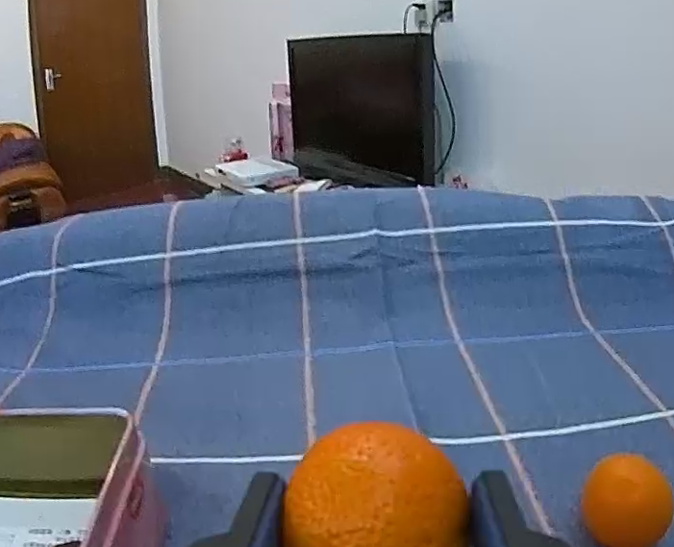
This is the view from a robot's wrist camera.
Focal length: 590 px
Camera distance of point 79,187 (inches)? Close to 157.3 inches.
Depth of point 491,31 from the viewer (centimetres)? It's roughly 147.4 centimetres from the lens.
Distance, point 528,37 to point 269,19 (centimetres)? Estimated: 150.6 centimetres.
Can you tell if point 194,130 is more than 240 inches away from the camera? no
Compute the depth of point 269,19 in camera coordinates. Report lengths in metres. About 2.524 metres.
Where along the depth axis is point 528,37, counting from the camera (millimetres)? Close to 1373 millimetres.
